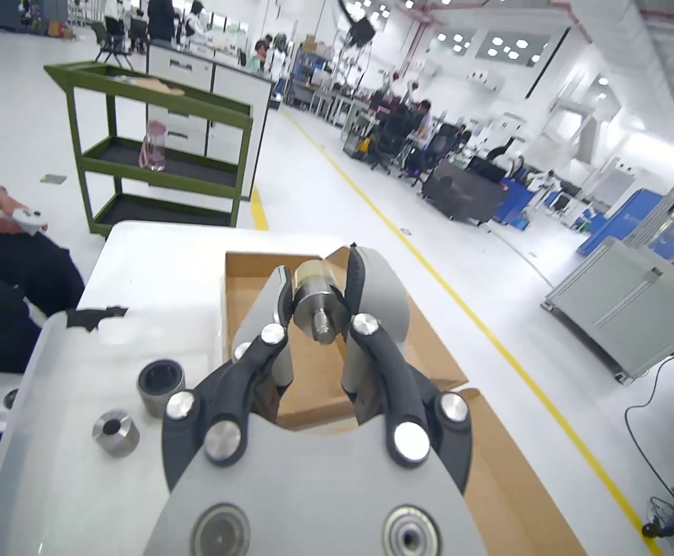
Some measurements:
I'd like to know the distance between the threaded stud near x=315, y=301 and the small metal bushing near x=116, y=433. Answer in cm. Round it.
31 cm
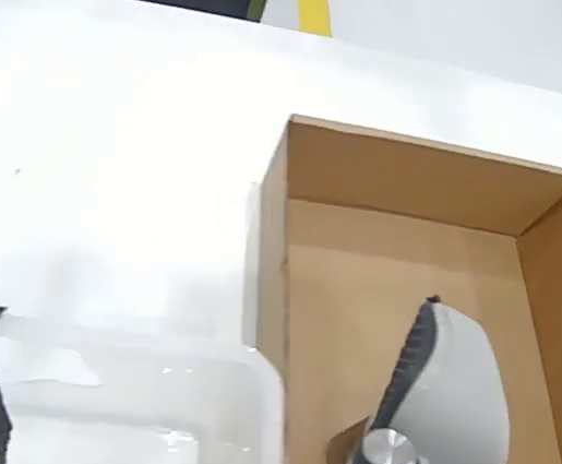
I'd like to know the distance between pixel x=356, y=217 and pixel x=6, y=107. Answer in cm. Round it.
26 cm
